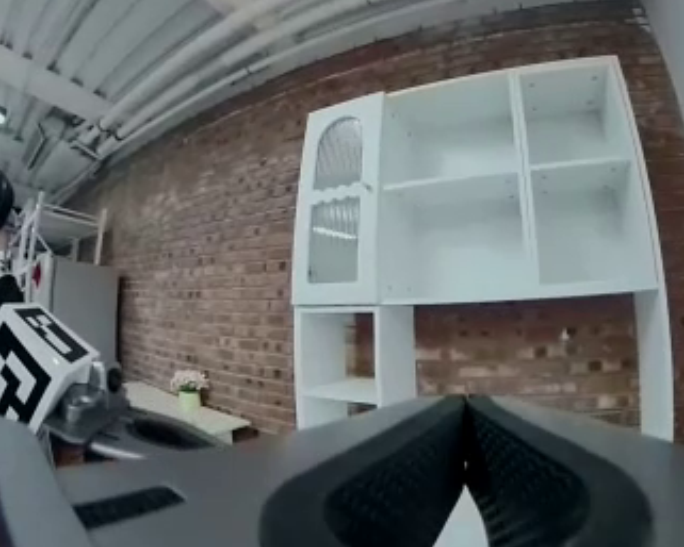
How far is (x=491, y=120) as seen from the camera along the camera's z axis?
0.886 m

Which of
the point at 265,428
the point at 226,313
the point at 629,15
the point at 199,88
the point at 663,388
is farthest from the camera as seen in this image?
the point at 199,88

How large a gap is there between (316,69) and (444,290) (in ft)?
4.425

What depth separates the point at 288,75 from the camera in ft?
5.509

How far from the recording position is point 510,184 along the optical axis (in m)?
0.722

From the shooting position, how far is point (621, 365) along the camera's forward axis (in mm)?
675

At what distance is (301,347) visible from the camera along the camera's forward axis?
0.972 m

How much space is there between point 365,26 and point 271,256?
1.117 m

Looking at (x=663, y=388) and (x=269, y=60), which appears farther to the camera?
(x=269, y=60)

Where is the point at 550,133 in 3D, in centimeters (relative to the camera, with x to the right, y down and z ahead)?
(61.6, -44.7, 78.8)

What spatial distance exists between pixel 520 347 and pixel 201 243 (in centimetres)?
171.2

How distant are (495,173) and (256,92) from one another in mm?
1652

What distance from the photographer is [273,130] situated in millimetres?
1652

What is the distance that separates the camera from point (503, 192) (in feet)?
2.574

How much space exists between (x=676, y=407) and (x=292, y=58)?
222.7cm

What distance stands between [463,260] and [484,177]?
0.951 feet

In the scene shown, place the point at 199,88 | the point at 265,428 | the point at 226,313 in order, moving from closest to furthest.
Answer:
1. the point at 265,428
2. the point at 226,313
3. the point at 199,88

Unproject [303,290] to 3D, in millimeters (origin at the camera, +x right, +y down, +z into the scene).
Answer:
(-110, 48, 968)

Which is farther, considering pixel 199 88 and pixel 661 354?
pixel 199 88

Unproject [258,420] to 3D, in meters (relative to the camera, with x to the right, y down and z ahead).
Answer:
(-0.403, 0.655, 1.490)

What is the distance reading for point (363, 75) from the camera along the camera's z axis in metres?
1.363

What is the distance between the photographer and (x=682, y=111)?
569mm

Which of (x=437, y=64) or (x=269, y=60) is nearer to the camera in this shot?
(x=437, y=64)
